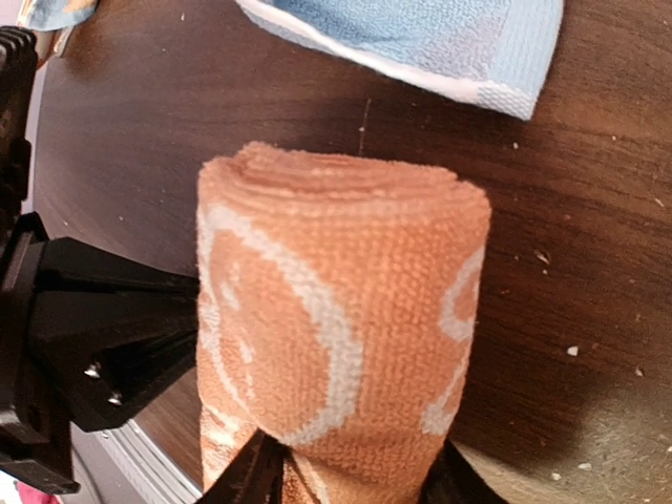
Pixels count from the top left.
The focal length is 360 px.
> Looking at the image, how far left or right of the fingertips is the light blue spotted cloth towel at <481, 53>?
right 0.034 m
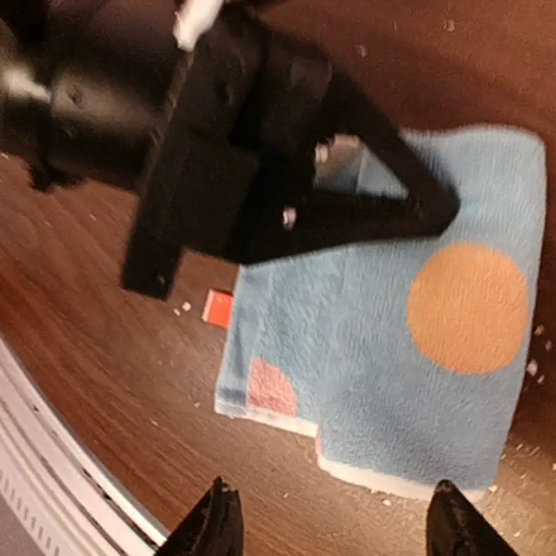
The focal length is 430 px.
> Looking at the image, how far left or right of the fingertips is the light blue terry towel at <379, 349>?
right 0.017 m
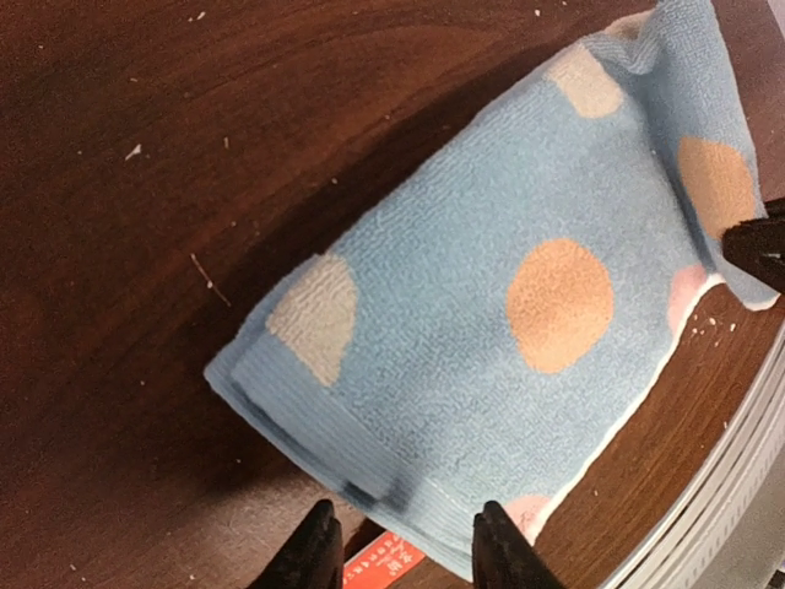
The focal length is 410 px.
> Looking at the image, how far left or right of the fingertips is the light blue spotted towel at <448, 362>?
right 0.011 m
